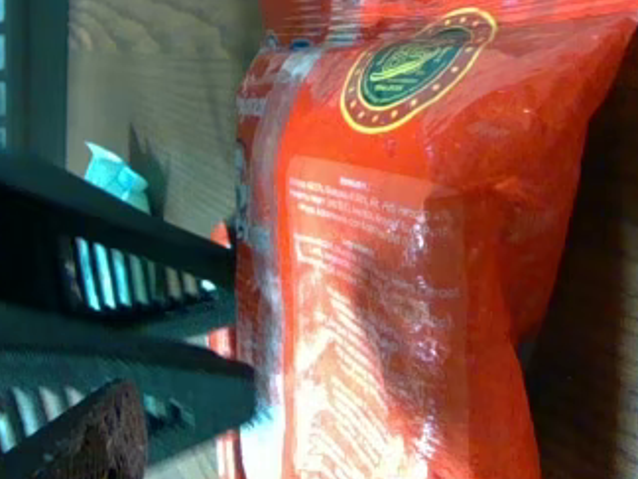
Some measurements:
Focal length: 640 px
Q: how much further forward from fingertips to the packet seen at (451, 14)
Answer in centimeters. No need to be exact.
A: 5
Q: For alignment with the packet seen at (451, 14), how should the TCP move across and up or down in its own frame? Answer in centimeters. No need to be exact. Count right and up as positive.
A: (1, 5)
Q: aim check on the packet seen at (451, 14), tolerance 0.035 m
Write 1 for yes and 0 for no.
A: 0
